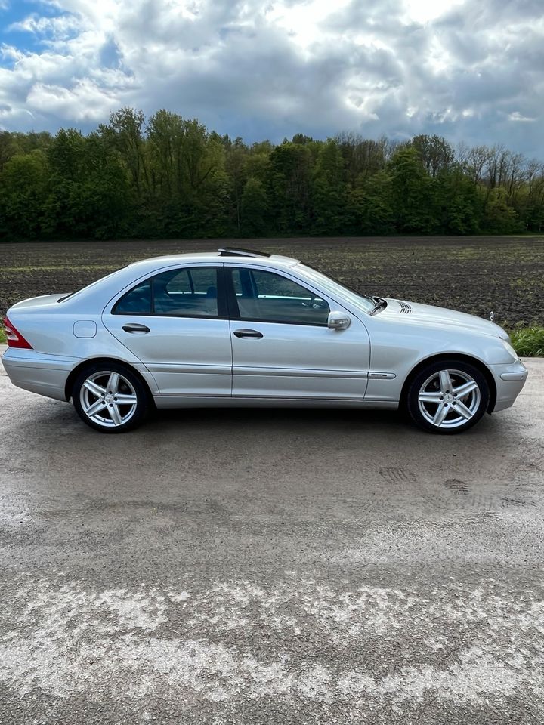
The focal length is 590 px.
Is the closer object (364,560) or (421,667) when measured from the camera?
(421,667)

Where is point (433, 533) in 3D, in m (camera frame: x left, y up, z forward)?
(-0.95, -1.01, 3.48)

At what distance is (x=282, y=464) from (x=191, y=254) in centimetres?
236

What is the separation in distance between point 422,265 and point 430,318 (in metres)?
26.5

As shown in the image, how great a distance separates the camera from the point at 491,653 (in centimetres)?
254

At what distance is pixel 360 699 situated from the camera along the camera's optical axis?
2285 millimetres

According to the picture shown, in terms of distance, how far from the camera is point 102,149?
74.4 m

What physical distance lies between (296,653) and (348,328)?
297 centimetres

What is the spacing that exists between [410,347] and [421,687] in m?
3.05

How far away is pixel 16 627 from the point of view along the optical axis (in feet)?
8.91

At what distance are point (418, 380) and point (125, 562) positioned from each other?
2.90 meters

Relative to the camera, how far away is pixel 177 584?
3.02 m

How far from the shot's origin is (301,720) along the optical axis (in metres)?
2.19

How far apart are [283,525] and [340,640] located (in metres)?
1.05

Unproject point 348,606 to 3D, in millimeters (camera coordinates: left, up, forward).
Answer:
(-365, -1165, 2820)

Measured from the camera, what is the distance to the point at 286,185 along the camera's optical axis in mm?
74688

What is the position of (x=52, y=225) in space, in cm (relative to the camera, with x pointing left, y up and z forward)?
(2464, 1539, 6644)

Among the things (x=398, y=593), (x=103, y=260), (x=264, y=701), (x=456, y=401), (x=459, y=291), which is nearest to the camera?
(x=264, y=701)

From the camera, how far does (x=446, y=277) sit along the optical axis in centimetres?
2436

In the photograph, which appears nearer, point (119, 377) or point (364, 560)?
point (364, 560)

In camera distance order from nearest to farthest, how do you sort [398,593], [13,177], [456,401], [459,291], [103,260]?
[398,593], [456,401], [459,291], [103,260], [13,177]

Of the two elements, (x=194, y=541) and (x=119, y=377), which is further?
(x=119, y=377)

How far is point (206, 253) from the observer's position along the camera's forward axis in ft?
19.0
